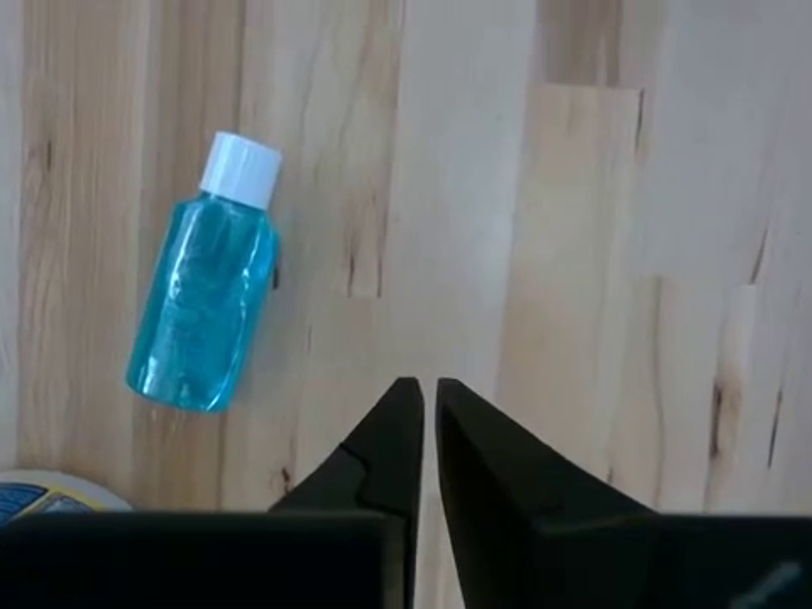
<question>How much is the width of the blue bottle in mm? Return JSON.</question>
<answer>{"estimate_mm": 36}</answer>
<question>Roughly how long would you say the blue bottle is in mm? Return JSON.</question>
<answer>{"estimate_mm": 91}</answer>
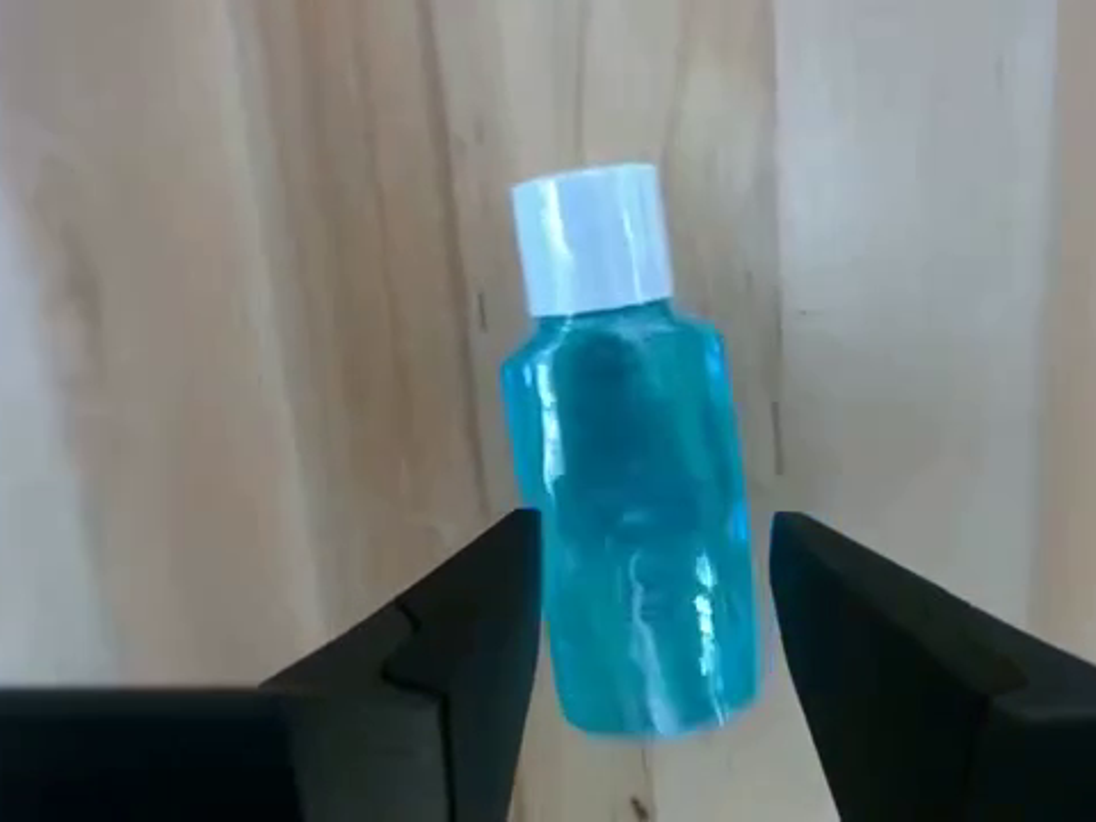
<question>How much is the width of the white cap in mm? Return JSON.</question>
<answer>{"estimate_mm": 23}</answer>
